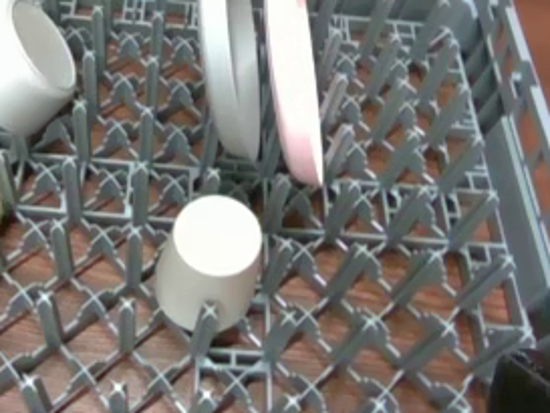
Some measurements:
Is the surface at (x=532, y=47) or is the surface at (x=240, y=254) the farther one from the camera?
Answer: the surface at (x=532, y=47)
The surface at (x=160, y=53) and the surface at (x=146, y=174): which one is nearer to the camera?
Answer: the surface at (x=146, y=174)
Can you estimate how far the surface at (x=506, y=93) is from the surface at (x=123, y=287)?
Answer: 37.3 cm
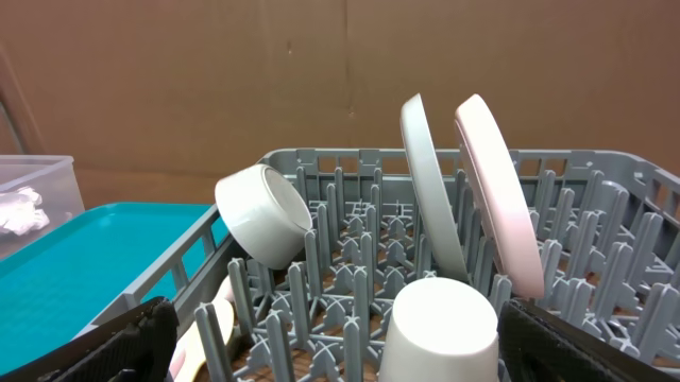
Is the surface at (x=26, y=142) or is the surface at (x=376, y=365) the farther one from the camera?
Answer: the surface at (x=26, y=142)
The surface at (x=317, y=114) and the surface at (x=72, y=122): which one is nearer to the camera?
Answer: the surface at (x=317, y=114)
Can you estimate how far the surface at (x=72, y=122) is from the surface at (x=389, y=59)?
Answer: 73.8 cm
